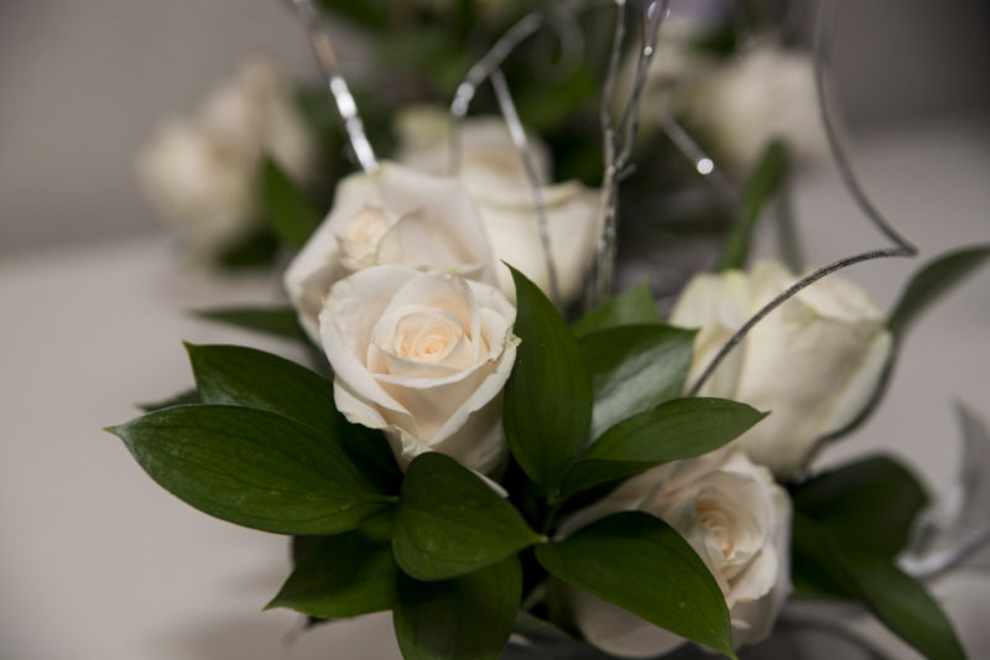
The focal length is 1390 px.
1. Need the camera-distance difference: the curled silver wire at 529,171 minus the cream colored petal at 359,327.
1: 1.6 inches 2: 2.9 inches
2
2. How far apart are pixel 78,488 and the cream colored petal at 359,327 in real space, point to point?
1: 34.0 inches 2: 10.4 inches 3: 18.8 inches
2
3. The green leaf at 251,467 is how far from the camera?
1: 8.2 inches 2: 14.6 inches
2
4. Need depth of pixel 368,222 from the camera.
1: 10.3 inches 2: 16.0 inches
2
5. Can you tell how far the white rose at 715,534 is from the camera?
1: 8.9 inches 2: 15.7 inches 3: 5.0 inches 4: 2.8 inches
2
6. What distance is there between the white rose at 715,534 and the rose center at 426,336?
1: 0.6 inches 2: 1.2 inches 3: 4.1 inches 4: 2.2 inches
3
